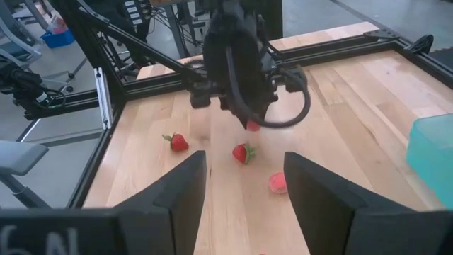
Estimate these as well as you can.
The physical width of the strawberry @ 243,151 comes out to 3.2 cm.
